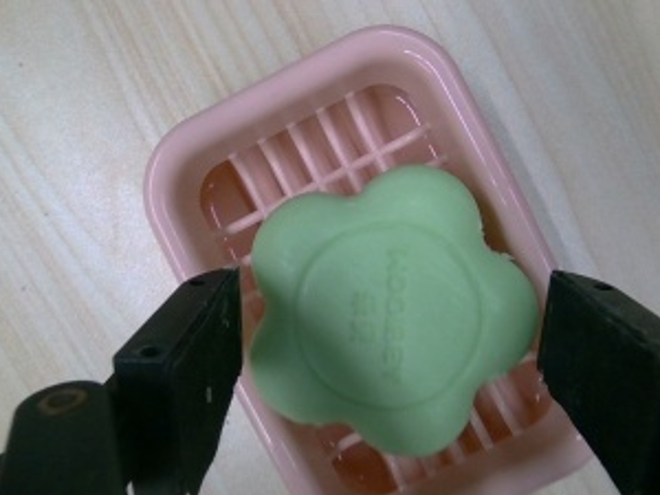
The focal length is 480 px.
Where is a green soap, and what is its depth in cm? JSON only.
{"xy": [401, 313], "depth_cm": 9.9}
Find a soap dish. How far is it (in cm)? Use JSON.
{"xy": [364, 111], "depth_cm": 12.9}
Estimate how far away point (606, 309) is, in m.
0.078
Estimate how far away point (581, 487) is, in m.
0.152
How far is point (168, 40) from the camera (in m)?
0.148
